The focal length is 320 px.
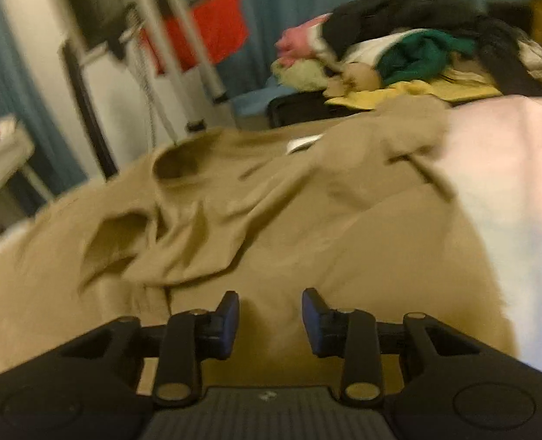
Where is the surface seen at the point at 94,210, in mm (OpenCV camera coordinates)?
(-154, -8, 253)

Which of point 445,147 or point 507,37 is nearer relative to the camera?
point 445,147

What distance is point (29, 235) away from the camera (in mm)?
259

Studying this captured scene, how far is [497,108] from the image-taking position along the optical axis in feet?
0.806

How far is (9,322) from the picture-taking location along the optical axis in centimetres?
18.5

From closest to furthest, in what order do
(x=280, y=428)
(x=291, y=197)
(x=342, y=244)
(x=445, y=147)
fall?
(x=280, y=428) < (x=342, y=244) < (x=291, y=197) < (x=445, y=147)

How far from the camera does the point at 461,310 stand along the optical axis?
121mm

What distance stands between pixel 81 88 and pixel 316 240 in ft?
2.852

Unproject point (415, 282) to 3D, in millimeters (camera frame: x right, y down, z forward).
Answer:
(66, 29, 137)

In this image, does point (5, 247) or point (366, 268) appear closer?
point (366, 268)

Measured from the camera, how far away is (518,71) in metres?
0.599

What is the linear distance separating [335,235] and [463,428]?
0.131m

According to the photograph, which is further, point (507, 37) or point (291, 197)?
point (507, 37)

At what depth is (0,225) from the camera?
1.342m

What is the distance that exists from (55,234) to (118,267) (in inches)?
4.35

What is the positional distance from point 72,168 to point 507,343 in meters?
1.940

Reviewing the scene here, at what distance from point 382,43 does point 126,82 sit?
3.695ft

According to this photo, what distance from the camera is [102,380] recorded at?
0.054 meters

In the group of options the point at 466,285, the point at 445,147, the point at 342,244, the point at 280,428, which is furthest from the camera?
the point at 445,147

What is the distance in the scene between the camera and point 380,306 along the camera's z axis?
0.441 ft

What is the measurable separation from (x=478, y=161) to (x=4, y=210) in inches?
81.19

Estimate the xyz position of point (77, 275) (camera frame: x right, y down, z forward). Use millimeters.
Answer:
(-144, 41, 207)

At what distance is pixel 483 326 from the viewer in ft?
0.370
